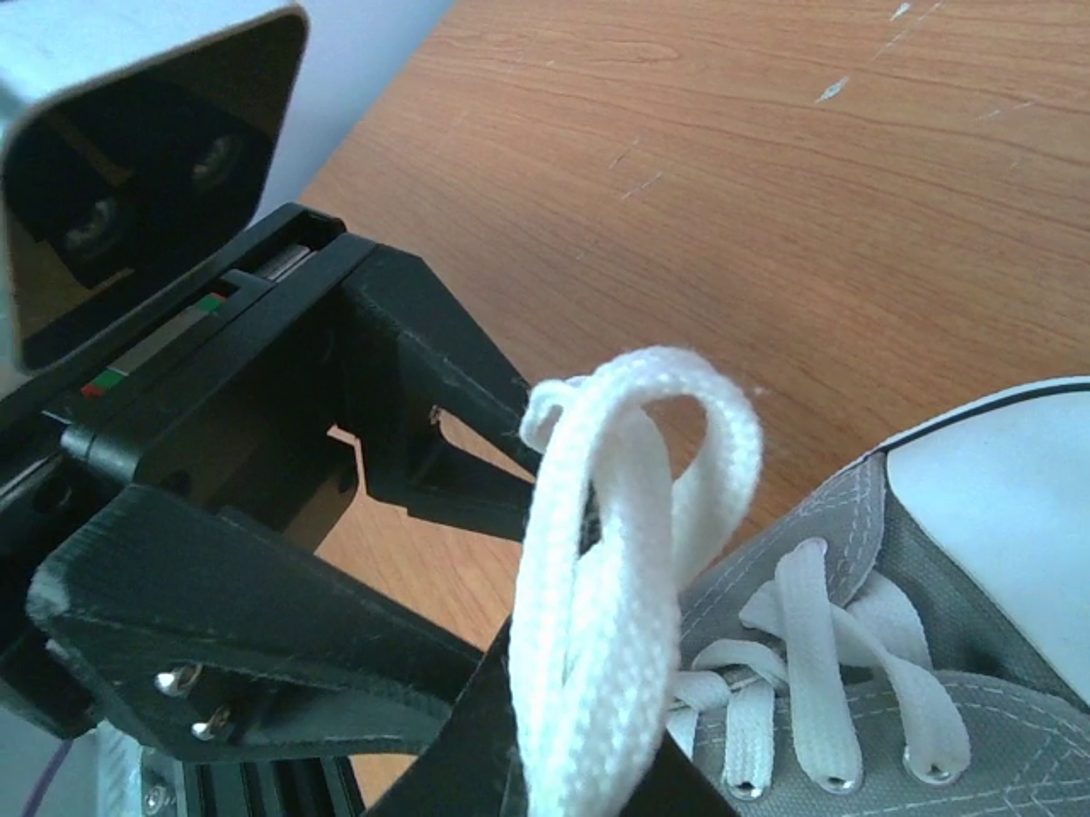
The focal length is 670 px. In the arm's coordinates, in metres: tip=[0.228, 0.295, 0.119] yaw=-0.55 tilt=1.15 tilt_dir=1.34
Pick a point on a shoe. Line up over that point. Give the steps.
Shoe: at (883, 656)
Where the gripper would land: (700, 700)
Error right in the picture ≈ 0.033 m
Error up in the picture ≈ 0.005 m
Picture right, in the arm's axes = (cos(yaw), sin(yaw)) = (cos(-0.55), sin(-0.55)) = (0.853, -0.523)
Picture up, in the arm's axes = (-sin(yaw), cos(yaw)) = (0.523, 0.853)
Move = error right × picture right + error up × picture up = 0.033 × (0.853, -0.523) + 0.005 × (0.523, 0.853) = (0.031, -0.013) m
New position = tip + move = (0.228, 0.295) + (0.031, -0.013) = (0.259, 0.282) m
Length of the move = √(0.031² + (-0.013)²) = 0.034 m
Already lined up (within 0.02 m)? 0.034 ≥ 0.02, so no
